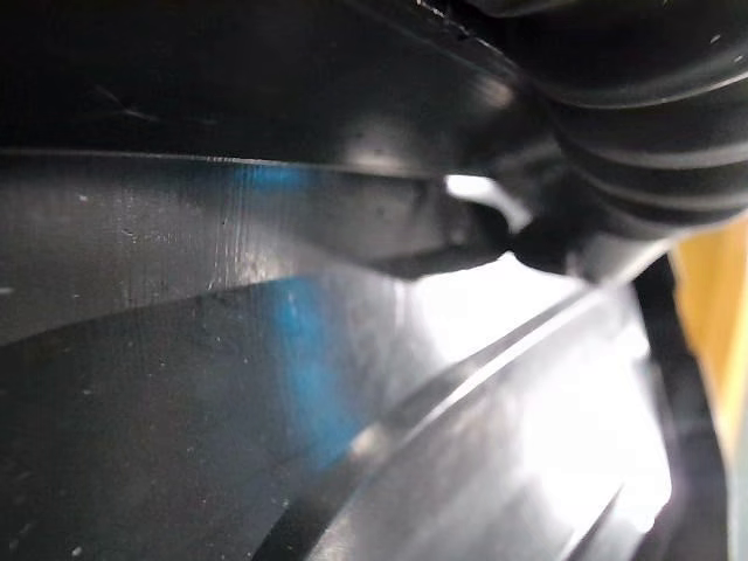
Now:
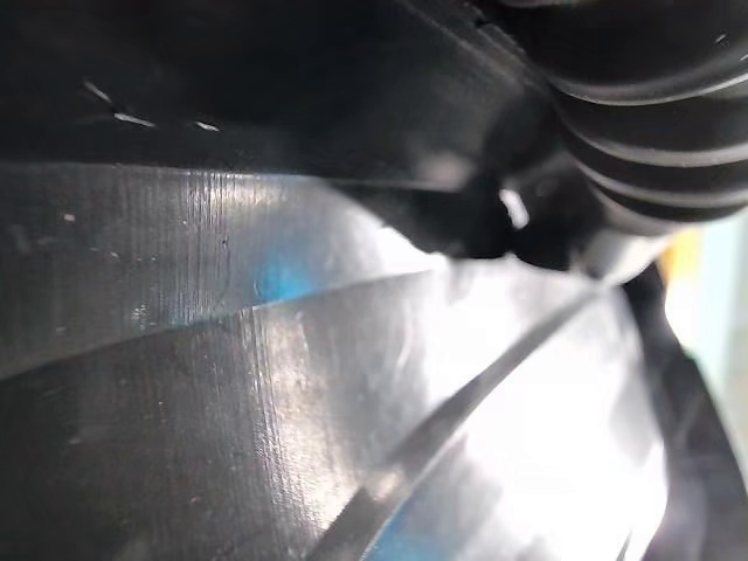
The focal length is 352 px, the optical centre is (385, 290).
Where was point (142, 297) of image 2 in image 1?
moved
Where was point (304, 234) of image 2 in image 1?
moved
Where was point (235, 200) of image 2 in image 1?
moved
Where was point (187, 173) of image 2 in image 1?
moved
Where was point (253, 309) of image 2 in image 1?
moved
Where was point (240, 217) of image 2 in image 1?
moved
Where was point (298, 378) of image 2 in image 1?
moved
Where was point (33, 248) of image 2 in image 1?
moved
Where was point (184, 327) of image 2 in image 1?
moved
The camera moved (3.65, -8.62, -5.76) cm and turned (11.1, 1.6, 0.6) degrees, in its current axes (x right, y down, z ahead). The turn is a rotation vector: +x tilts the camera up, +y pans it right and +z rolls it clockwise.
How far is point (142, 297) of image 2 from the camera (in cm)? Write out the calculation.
In image 1: it moved, so can't triangulate
Depth: about 6.0 cm
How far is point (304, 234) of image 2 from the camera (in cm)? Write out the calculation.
In image 1: it moved, so can't triangulate
Depth: about 8.1 cm
